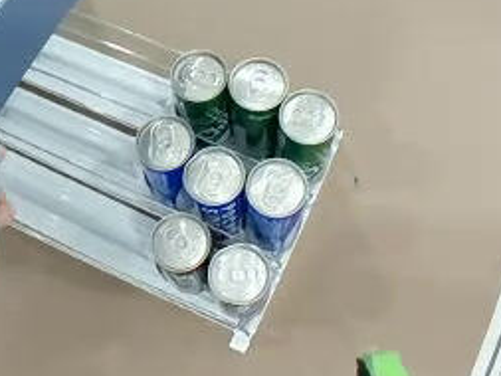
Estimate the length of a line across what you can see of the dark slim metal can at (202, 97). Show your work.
Actual span ≈ 4.7 cm
Edge pixels: (174, 100), (228, 95)
Span in the image = √((228 - 174)² + (100 - 95)²) = 54 px
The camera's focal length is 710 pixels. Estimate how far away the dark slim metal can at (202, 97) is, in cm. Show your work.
Depth = focal length × actual span / span in the image = 710 × 4.7 / 54 = 61.8 cm
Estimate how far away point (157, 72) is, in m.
0.79
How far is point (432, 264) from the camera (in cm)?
68.9
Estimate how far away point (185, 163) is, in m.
0.61
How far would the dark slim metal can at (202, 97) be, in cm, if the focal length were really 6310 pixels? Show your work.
Depth = focal length × actual span / span in the image = 6310 × 4.7 / 54 = 549.2 cm
